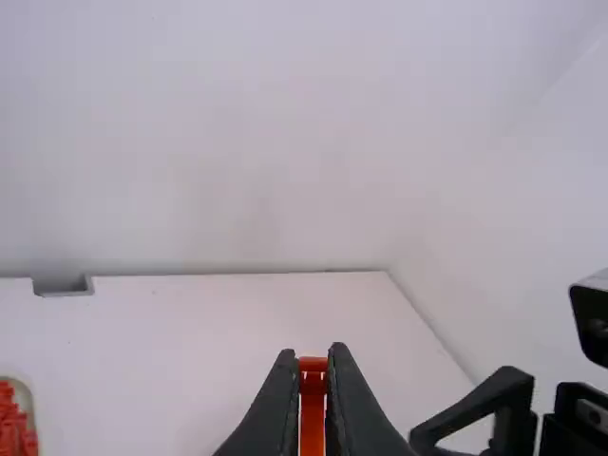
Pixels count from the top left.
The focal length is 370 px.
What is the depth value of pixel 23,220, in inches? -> 17
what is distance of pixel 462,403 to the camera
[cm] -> 19
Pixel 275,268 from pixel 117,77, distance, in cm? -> 48
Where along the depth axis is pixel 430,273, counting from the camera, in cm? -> 100
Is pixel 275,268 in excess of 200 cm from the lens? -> No
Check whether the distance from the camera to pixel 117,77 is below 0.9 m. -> Yes
